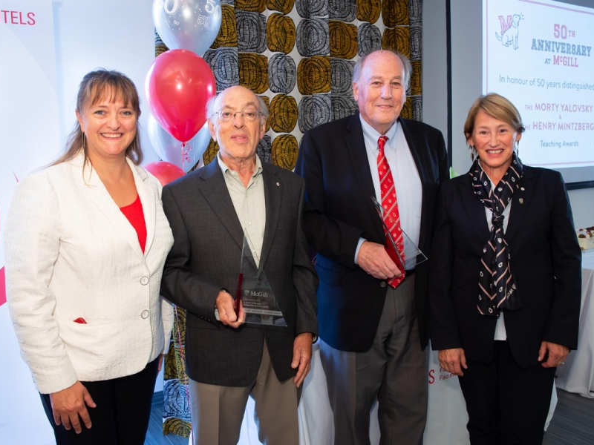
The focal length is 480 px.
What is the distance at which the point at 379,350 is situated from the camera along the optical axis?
6.58ft

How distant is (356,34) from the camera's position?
166 inches

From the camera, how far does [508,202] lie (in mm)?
1810

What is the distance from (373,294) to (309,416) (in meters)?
0.66

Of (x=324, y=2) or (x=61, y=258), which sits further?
(x=324, y=2)

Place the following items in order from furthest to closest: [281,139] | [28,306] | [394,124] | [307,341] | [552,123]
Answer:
1. [552,123]
2. [281,139]
3. [394,124]
4. [307,341]
5. [28,306]

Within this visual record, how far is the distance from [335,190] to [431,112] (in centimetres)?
293

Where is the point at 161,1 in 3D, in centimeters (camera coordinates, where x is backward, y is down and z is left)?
(-268, -125, 77)

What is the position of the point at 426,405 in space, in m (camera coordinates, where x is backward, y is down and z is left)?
(-2.06, 0.79, -0.56)

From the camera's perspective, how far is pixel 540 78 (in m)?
4.38

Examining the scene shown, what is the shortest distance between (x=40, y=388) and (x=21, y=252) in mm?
392

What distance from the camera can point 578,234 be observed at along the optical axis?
408 cm

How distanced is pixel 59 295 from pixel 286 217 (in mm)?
783

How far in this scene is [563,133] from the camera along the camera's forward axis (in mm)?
4561

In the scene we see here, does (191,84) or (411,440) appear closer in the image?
(411,440)

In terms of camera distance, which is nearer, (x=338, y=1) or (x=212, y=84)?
(x=212, y=84)

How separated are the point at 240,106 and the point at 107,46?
207 centimetres

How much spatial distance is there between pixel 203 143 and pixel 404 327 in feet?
5.58

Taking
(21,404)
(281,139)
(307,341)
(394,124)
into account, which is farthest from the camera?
(281,139)

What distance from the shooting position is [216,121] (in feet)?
5.64

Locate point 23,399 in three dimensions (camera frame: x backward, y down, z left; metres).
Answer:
(-2.54, 0.96, 1.48)

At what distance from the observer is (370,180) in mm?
1975

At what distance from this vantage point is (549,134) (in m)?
4.46
